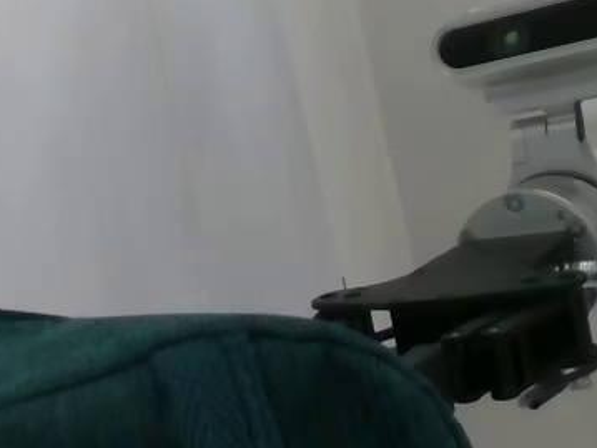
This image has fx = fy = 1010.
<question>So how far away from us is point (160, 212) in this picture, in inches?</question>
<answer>36.6 in</answer>
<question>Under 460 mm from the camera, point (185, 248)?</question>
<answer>no</answer>
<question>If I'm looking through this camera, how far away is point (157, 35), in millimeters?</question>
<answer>991 mm</answer>
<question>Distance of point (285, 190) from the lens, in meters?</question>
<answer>1.210 m</answer>
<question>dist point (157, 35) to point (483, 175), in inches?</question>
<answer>30.0 in</answer>
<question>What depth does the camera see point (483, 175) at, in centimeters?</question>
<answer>161.1 cm</answer>
